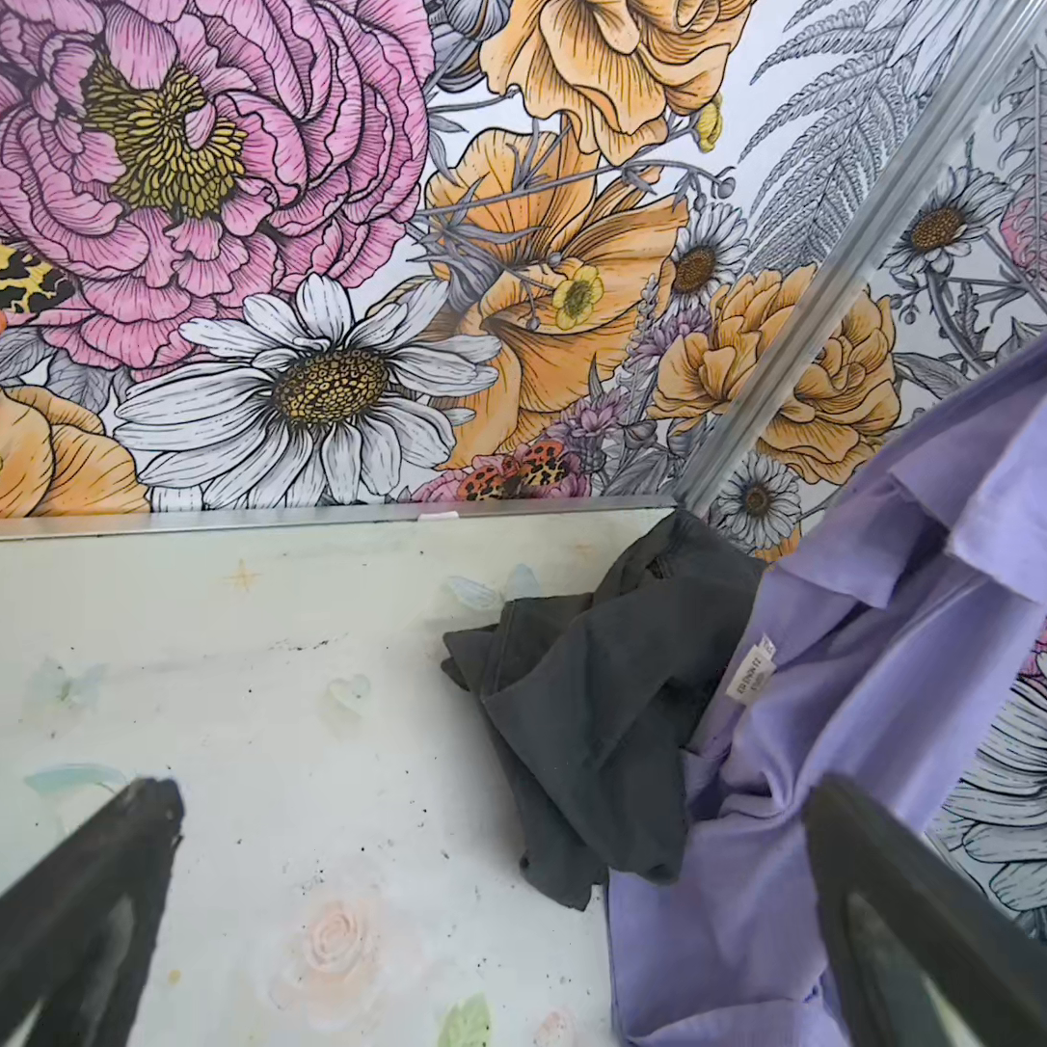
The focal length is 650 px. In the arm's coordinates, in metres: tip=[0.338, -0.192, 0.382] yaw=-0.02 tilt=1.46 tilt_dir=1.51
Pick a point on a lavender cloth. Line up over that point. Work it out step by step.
Lavender cloth: at (1046, 466)
Going straight down, the gripper lands: below the picture
Offset right in the picture ≈ 0.192 m
Offset up in the picture ≈ 0.131 m
Picture right, in the arm's axes = (cos(yaw), sin(yaw)) = (cos(-0.02), sin(-0.02)) = (1.000, -0.020)
Picture up, in the arm's axes = (-sin(yaw), cos(yaw)) = (0.020, 1.000)
Move = offset right × picture right + offset up × picture up = 0.192 × (1.000, -0.020) + 0.131 × (0.020, 1.000) = (0.195, 0.127) m
Target = tip + move = (0.338, -0.192) + (0.195, 0.127) = (0.533, -0.065) m
Distance to move = √(0.195² + 0.127²) = 0.233 m
Already lined up (within 0.02 m)? 0.233 ≥ 0.02, so no
